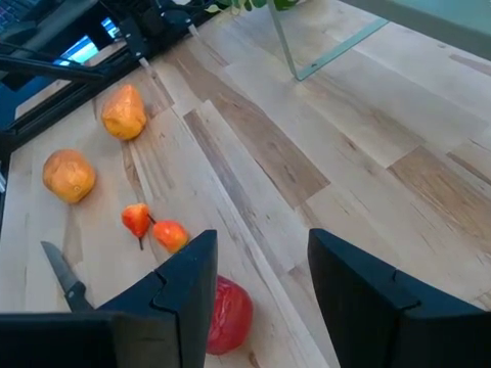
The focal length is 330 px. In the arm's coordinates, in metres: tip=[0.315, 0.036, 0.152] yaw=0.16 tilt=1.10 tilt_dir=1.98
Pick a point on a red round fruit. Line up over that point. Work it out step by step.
Red round fruit: at (228, 315)
Where the gripper would land: (359, 349)
Offset right in the image: about -0.074 m
Offset up in the image: about 0.019 m
Image right, in the arm's axes = (cos(yaw), sin(yaw)) = (cos(0.16), sin(0.16)) = (0.987, 0.159)
Image up, in the arm's axes = (-sin(yaw), cos(yaw)) = (-0.159, 0.987)
Move = offset right * image right + offset up * image up = -0.074 * (0.987, 0.159) + 0.019 * (-0.159, 0.987) = (-0.076, 0.007) m
New position = tip + move = (0.315, 0.036) + (-0.076, 0.007) = (0.239, 0.043) m
Distance to move = sqrt((-0.076)^2 + 0.007^2) = 0.076 m
Lined up already (within 0.02 m)? 0.076 >= 0.02, so no
